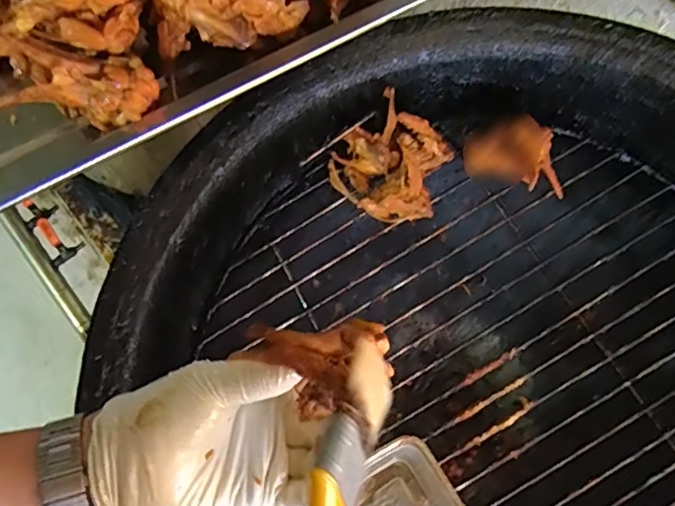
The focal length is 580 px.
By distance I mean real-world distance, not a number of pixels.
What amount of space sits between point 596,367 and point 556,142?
22.9cm

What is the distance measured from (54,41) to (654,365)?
545mm

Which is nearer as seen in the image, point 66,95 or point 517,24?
point 66,95

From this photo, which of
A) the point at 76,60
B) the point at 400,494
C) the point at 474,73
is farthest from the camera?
the point at 474,73

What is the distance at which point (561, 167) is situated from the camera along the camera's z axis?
623mm

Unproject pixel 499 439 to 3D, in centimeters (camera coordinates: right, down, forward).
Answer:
(14.8, 17.0, 52.4)

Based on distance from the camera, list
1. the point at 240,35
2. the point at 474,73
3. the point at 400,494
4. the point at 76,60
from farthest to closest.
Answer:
the point at 474,73, the point at 400,494, the point at 240,35, the point at 76,60

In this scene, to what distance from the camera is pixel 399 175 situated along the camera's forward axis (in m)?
0.571

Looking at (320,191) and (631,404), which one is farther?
(320,191)

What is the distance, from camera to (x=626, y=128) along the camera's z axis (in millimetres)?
583

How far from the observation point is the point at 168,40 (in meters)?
0.313

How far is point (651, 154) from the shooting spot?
588 millimetres

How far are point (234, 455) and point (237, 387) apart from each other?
2.07 inches

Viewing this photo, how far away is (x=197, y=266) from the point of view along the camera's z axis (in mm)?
562

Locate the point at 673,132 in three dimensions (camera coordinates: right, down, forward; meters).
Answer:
(0.329, -0.118, 0.565)

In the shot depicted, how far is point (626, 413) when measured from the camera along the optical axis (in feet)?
1.722

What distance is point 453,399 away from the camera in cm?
53.3

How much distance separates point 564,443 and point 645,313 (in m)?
0.146

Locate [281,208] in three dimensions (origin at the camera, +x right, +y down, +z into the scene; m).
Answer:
(-0.058, -0.046, 0.596)

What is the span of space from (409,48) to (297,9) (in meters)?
0.265

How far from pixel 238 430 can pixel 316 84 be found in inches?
13.64

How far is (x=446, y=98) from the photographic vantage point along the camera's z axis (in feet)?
1.968

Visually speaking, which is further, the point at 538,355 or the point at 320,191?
the point at 320,191
